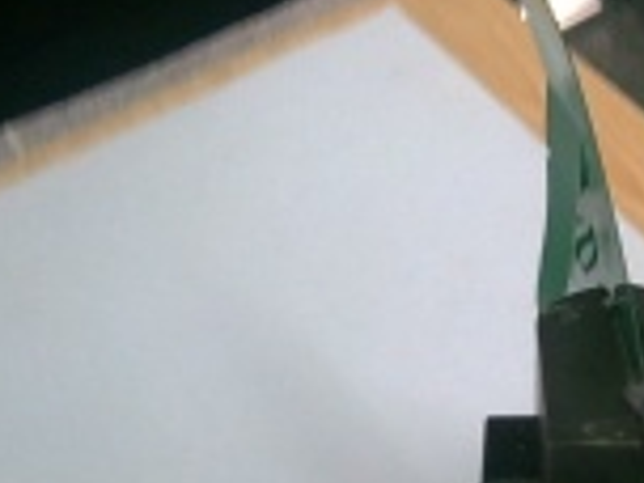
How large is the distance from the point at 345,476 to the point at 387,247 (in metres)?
0.11

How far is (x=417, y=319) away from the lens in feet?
1.30

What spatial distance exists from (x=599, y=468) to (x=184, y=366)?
0.35 m

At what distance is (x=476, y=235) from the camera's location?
419mm

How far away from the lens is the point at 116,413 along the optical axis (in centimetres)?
40.5

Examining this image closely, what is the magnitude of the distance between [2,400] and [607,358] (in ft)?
1.22

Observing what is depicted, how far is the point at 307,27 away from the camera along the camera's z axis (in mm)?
546

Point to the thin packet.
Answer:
(574, 188)

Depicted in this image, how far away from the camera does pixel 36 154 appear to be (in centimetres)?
52.5

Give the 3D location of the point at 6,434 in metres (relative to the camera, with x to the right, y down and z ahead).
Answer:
(-0.126, 0.080, 0.412)

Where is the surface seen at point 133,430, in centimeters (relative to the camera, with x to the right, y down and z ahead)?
(-7.4, 7.8, 39.8)

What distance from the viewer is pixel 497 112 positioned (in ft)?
1.53

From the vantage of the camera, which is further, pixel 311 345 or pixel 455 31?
pixel 455 31

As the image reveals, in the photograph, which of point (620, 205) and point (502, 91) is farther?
point (502, 91)

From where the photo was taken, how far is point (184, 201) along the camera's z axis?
0.48 m

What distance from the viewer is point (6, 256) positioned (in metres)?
0.48

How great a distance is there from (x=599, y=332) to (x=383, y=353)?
0.29 meters

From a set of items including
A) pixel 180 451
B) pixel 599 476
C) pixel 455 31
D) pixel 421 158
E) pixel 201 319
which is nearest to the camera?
pixel 599 476
